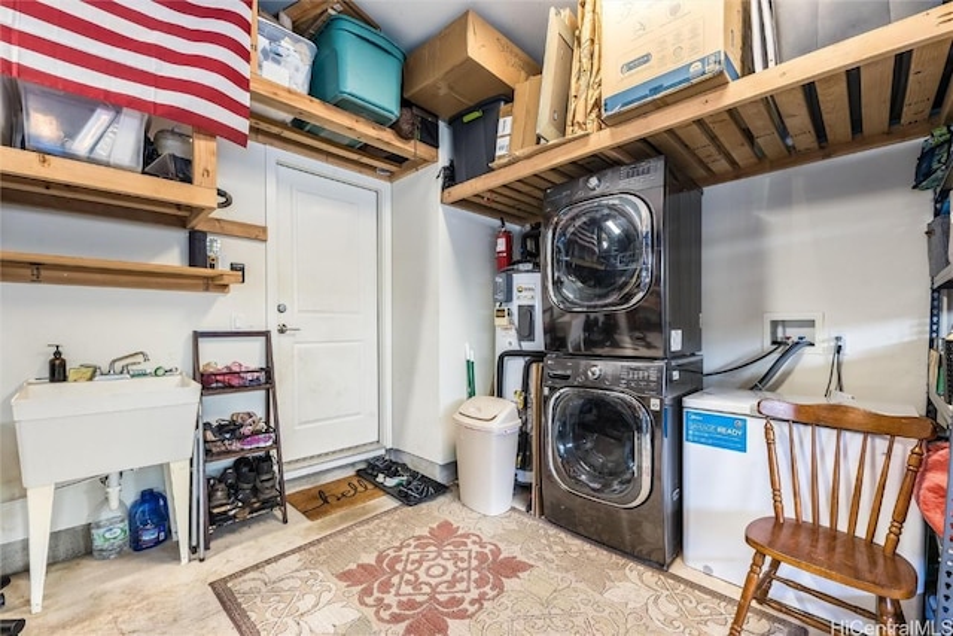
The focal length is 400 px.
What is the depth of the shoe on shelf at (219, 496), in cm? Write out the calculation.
Edge pixels: (217, 479), (217, 512)
Physical size ≈ 17.5 cm
Size in the image = 512 − 479 = 33 px
Depth = focal length × physical size ÷ size in the image = 400 × 17.5 ÷ 33 = 212.1 cm
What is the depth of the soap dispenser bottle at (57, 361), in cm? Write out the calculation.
Edge pixels: (57, 344), (57, 382)
Physical size ≈ 17.8 cm
Size in the image = 382 − 344 = 38 px
Depth = focal length × physical size ÷ size in the image = 400 × 17.8 ÷ 38 = 187.4 cm
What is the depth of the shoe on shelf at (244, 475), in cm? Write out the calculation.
Edge pixels: (241, 457), (247, 490)
Physical size ≈ 18.8 cm
Size in the image = √((247 − 241)² + (490 − 457)²) = 34 px
Depth = focal length × physical size ÷ size in the image = 400 × 18.8 ÷ 34 = 221.2 cm
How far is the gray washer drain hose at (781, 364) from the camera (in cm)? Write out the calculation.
Edge pixels: (750, 389), (807, 339)
Physical size ≈ 38.9 cm
Size in the image = √((807 − 750)² + (389 − 339)²) = 76 px
Depth = focal length × physical size ÷ size in the image = 400 × 38.9 ÷ 76 = 204.7 cm
